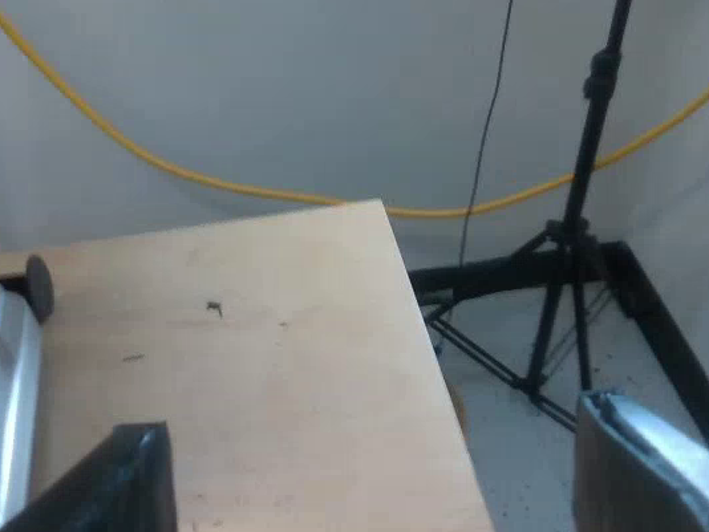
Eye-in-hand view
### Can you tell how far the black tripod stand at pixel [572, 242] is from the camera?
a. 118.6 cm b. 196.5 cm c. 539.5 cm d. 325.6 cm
a. 118.6 cm

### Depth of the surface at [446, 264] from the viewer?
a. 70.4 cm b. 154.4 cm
b. 154.4 cm

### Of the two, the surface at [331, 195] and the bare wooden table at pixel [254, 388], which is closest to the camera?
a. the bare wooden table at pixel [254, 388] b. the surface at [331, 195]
a. the bare wooden table at pixel [254, 388]

